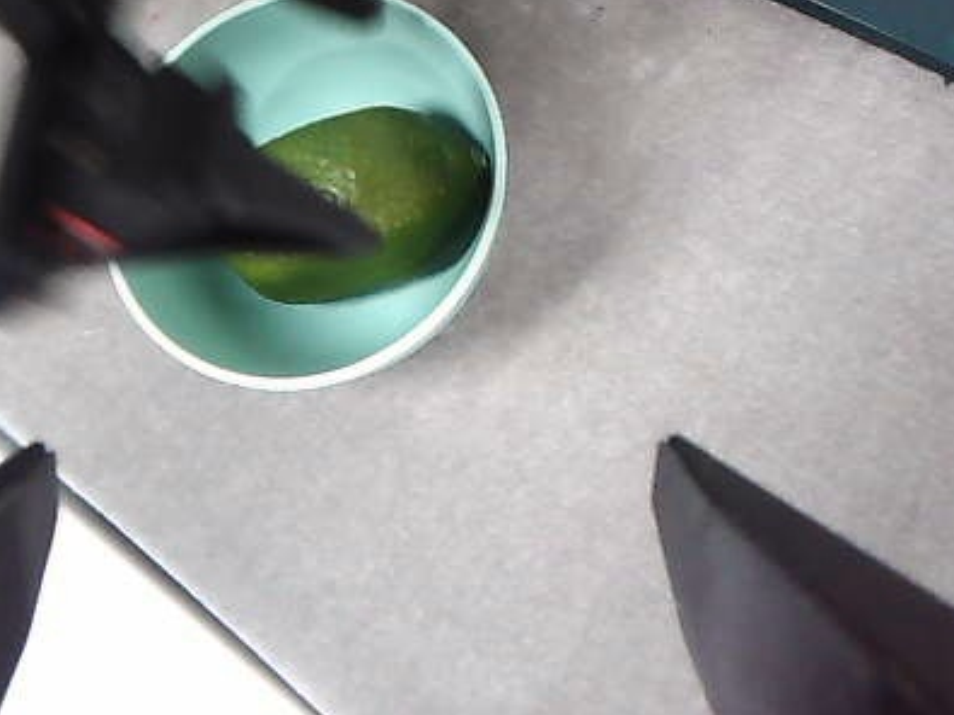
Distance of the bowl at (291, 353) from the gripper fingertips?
approx. 0.198 meters
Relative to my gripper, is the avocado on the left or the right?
right
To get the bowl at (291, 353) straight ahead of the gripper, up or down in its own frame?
down
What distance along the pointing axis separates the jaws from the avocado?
approx. 0.182 meters
